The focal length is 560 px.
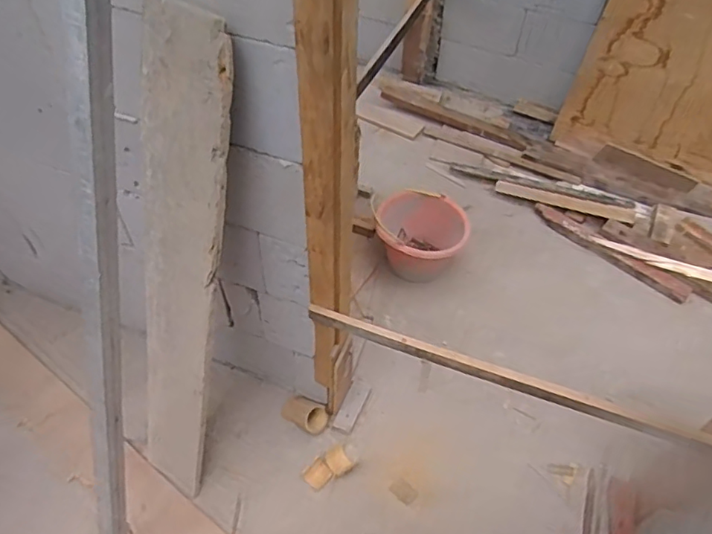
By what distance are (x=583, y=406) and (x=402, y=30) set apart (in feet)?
4.453

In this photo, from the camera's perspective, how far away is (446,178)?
2107 mm

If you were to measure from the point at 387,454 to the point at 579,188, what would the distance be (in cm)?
123.2

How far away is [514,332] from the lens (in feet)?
5.748

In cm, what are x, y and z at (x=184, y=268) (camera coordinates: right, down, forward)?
(-30.0, 0.3, 98.4)

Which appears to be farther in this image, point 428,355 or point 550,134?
point 550,134

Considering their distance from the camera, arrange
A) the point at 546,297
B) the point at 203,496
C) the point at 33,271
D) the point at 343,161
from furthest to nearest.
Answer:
1. the point at 546,297
2. the point at 33,271
3. the point at 203,496
4. the point at 343,161

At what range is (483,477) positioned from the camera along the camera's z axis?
141.0 centimetres

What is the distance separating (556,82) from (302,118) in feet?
5.769

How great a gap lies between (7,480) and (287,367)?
0.731 m

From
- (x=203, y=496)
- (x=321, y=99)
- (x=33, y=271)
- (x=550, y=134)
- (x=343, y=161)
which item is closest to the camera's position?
(x=321, y=99)

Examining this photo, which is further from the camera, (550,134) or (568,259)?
(550,134)

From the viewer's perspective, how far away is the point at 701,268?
1.775m

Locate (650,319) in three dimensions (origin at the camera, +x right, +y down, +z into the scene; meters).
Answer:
(0.929, 0.165, 1.775)

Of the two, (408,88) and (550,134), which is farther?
(408,88)

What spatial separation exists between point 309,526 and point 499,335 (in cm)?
80.0

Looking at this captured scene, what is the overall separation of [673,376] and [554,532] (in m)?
0.724

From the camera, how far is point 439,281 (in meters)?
1.821

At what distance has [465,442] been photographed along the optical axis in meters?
1.463

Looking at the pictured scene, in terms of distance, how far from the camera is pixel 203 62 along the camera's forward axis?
756mm

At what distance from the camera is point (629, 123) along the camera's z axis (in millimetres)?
2078

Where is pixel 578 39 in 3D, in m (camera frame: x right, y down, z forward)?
(0.829, -0.847, 2.098)

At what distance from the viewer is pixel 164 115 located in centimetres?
83.9
